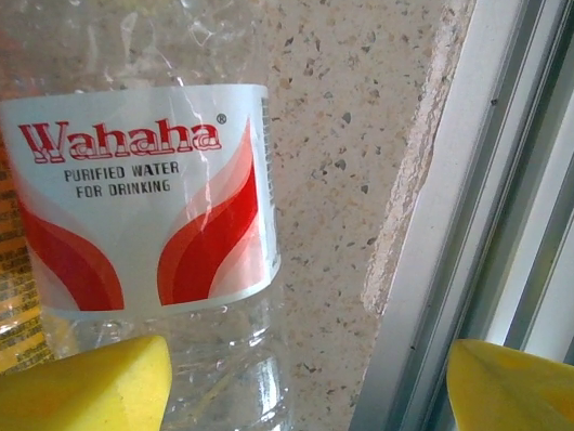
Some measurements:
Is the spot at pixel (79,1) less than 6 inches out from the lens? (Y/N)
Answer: Y
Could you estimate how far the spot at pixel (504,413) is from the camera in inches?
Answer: 2.7 inches
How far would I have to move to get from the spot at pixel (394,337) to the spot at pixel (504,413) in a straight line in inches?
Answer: 4.3 inches
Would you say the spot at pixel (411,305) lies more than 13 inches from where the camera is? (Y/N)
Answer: N
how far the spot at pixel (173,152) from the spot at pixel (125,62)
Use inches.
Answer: 0.8 inches
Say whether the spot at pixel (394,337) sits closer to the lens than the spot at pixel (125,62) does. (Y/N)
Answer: N
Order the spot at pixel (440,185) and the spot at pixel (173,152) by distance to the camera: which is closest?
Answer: The spot at pixel (173,152)
